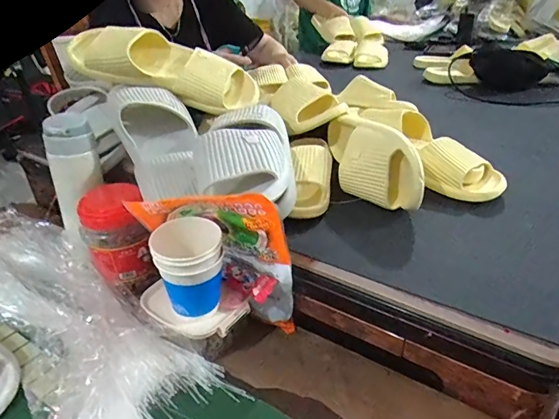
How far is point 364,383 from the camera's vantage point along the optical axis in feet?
1.54

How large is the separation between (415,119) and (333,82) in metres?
0.73

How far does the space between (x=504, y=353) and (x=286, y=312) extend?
25.9 centimetres

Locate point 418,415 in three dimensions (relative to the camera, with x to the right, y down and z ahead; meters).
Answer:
(0.148, 0.218, 0.434)

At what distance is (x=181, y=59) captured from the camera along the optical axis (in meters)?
0.72

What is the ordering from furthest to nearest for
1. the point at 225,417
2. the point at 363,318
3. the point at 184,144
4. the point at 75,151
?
the point at 184,144 > the point at 75,151 > the point at 363,318 > the point at 225,417

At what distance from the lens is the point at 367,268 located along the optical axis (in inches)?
19.31

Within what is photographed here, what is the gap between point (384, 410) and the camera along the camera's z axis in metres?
0.44

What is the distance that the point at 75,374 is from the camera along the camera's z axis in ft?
1.46

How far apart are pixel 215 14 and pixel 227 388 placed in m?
1.13

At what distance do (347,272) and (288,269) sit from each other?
0.226 feet

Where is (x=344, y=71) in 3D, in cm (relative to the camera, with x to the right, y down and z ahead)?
(20.6, -43.6, 132.3)

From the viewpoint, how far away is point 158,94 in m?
0.67

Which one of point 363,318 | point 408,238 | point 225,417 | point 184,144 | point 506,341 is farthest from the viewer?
point 184,144

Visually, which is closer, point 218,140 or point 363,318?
point 363,318

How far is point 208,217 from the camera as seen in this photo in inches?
18.77

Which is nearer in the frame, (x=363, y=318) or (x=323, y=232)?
(x=363, y=318)

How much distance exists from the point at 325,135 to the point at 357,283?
1.153 ft

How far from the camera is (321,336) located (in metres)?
0.54

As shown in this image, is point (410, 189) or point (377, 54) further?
point (377, 54)

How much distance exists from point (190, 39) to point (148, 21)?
12.1 cm

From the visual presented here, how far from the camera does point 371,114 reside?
27.88 inches

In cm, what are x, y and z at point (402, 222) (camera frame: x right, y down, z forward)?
(16.8, 1.8, 56.1)
